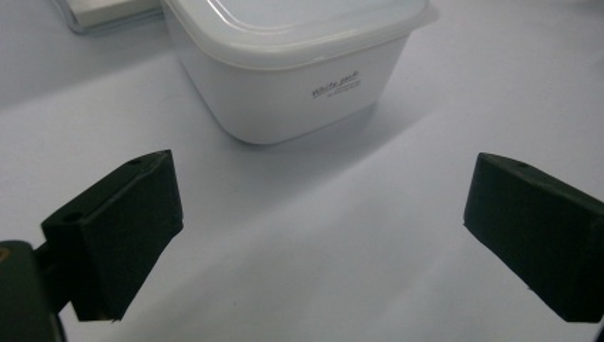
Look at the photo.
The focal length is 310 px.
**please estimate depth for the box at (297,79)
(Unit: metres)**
0.130 metres

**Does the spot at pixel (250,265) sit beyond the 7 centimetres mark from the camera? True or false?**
True

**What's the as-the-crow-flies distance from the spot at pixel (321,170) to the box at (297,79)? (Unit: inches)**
1.8 inches

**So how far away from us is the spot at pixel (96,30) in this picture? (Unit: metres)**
0.195 metres

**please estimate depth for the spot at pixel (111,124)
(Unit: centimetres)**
15.6 centimetres

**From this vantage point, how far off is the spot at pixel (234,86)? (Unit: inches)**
5.1 inches

